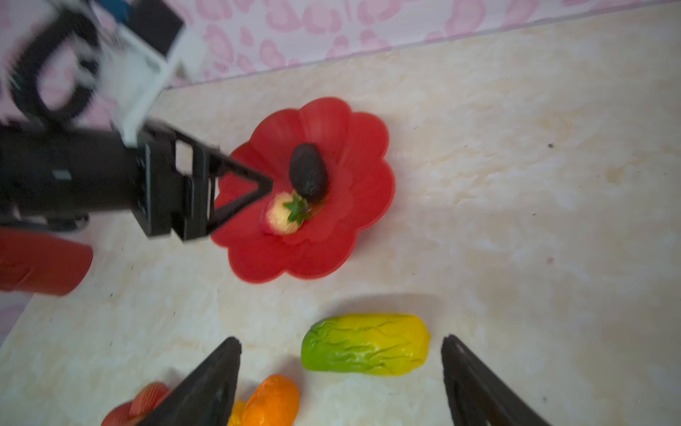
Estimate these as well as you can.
The vertical direction in the picture that takes the red scalloped fruit bowl near (348, 135) to the strawberry near (287, 212) is down.
The correct sideways move for the gripper to line up with the dark avocado near (308, 175) is to the left.
Best lateral move for the gripper to line up with the red scalloped fruit bowl near (348, 135): right.
